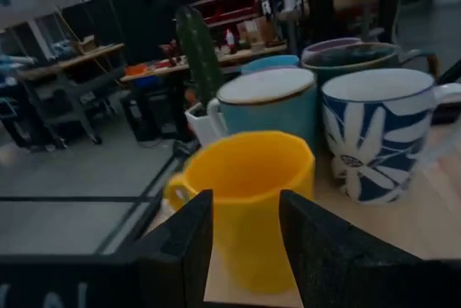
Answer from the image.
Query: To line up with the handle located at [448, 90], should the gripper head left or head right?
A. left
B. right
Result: B
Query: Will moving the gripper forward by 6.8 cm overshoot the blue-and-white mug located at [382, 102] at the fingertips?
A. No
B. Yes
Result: A
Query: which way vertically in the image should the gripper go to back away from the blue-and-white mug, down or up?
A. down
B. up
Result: A
